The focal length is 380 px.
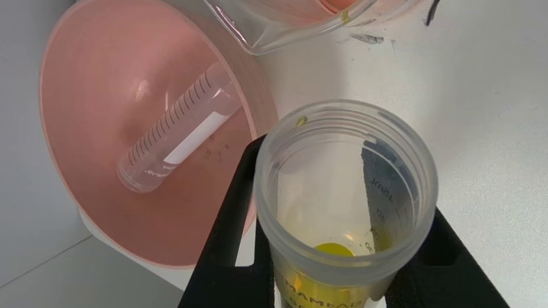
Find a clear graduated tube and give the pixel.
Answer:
(177, 126)

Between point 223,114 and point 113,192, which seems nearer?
point 223,114

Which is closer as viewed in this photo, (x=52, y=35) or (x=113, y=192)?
(x=52, y=35)

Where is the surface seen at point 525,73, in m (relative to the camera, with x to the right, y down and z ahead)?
(0.123, -0.040, 0.182)

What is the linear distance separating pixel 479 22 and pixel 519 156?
2.86 inches

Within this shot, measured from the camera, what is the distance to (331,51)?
224mm

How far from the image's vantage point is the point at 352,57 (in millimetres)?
219

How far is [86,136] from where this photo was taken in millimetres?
252

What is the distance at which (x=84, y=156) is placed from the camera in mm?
252

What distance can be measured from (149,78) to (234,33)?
146 mm

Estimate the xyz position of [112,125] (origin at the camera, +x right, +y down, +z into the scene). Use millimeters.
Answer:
(-109, -20, 263)

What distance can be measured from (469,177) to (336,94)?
89 mm

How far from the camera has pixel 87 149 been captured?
25.4cm

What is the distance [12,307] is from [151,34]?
0.28m

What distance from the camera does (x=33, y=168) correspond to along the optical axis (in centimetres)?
31.4

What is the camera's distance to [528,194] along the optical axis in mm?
197

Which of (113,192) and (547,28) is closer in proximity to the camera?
(547,28)

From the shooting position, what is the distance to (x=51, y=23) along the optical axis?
28.6 cm
